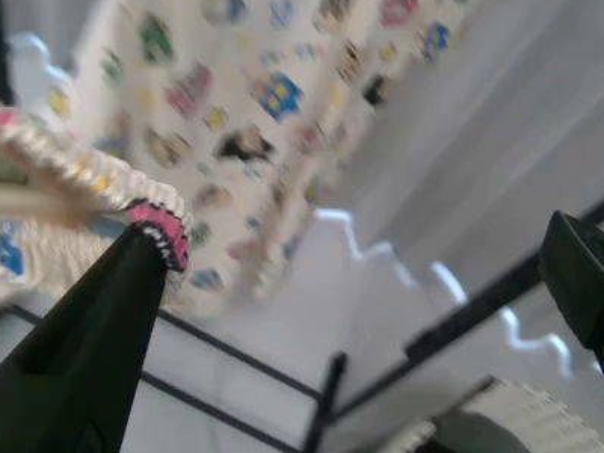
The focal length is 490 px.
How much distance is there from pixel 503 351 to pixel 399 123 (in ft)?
2.52

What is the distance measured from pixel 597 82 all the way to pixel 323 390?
0.87 metres

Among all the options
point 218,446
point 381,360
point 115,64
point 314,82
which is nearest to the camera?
point 115,64

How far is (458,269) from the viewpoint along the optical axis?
1412 millimetres

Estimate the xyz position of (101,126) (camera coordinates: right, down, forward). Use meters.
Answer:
(-0.163, -0.082, 0.408)

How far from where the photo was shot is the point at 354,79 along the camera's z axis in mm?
498

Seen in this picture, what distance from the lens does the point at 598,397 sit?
144.7cm

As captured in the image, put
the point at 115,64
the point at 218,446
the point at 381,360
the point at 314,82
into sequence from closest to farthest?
the point at 115,64 < the point at 314,82 < the point at 218,446 < the point at 381,360

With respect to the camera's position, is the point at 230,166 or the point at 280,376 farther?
the point at 280,376

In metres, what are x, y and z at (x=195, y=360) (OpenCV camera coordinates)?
(-0.236, 0.297, 1.087)

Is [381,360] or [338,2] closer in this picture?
[338,2]

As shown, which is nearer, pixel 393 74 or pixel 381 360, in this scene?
pixel 393 74

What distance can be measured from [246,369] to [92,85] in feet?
2.80

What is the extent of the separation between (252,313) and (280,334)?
0.276ft

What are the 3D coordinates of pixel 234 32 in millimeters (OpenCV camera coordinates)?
(-55, -158, 405)

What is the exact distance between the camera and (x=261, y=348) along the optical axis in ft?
3.80

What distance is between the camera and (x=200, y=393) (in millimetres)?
1051

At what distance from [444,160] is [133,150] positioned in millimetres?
861

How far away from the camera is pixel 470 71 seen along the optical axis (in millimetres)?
987

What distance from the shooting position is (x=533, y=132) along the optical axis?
1031 mm

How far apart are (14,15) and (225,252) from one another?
1125 millimetres

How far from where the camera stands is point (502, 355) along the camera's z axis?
4.600ft

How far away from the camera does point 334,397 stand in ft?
3.71
